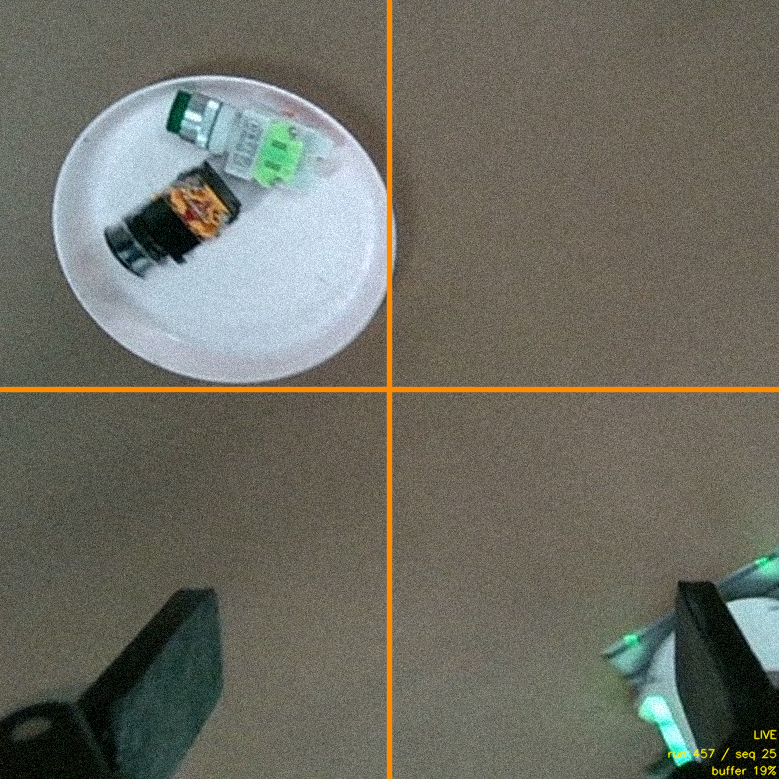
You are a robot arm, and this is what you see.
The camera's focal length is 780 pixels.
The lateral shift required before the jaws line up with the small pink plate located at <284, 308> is 5.0 in to the left.
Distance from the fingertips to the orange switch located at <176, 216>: 12.7 in.
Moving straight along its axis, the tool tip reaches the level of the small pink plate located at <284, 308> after 12.6 in.
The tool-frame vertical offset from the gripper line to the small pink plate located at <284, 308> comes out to 1.4 in up.
